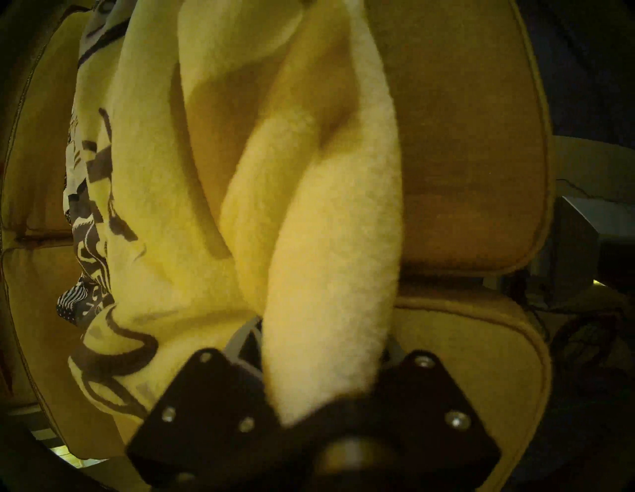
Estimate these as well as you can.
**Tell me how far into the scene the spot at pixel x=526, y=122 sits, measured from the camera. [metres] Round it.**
0.11

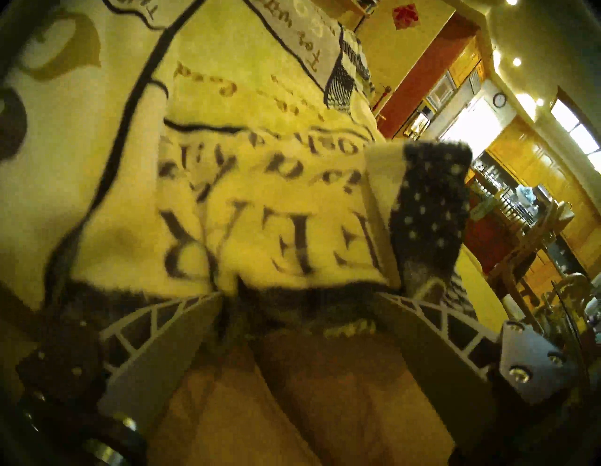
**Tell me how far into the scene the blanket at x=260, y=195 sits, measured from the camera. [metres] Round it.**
0.15

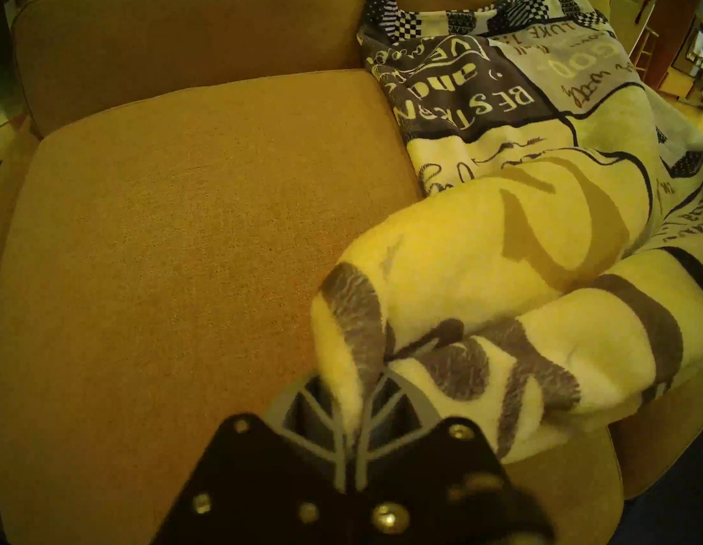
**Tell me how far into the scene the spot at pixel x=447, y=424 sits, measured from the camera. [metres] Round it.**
0.08

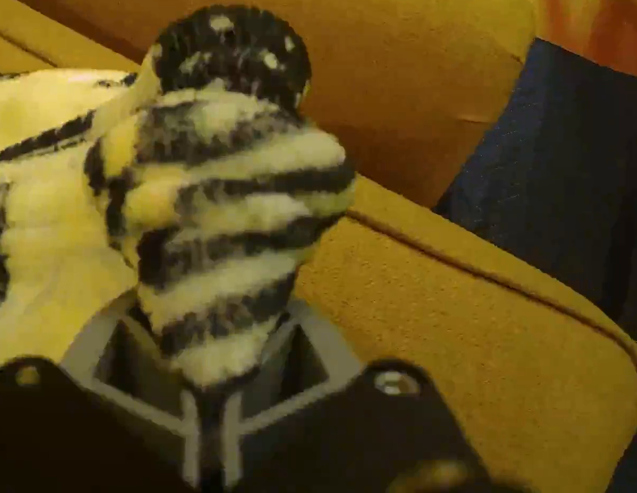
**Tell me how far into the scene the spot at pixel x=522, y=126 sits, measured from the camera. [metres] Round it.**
0.98

